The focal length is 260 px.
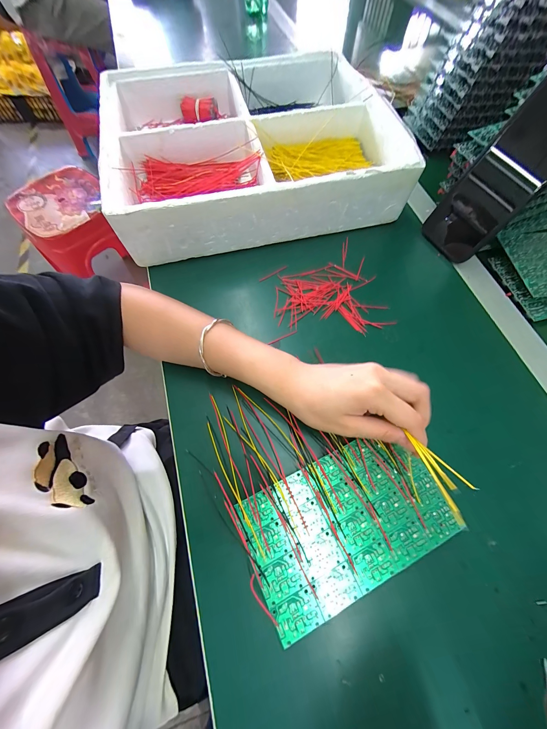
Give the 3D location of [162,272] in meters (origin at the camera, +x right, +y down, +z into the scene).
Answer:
(-0.154, -0.129, 0.359)

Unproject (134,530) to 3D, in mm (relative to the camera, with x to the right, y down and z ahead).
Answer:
(-157, 187, 291)

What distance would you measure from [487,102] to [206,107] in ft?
1.475

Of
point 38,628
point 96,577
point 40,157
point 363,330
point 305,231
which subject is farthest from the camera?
point 40,157

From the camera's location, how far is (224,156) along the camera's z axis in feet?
1.164

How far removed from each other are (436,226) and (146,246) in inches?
14.98

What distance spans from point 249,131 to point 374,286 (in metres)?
0.267

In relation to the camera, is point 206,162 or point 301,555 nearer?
point 301,555

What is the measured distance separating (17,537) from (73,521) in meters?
0.030

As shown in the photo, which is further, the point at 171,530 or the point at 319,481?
the point at 171,530

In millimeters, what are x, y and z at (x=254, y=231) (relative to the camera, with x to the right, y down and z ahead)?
(-24, -170, 330)

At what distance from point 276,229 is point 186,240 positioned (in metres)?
0.115

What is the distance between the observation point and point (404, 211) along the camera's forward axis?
367 millimetres

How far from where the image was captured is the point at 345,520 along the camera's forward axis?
0.222 m

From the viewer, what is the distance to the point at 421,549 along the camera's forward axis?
214 millimetres

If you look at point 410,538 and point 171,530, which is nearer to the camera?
point 410,538

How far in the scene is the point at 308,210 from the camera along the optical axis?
32.2 cm

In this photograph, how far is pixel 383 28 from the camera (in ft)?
3.109

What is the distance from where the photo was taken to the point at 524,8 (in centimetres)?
32.1

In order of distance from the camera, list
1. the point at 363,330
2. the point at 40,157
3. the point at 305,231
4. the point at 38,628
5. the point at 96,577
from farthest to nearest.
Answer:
the point at 40,157, the point at 305,231, the point at 363,330, the point at 96,577, the point at 38,628

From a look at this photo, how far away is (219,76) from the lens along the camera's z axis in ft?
1.477

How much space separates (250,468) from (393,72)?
1463mm

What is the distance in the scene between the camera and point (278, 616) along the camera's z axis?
0.196m
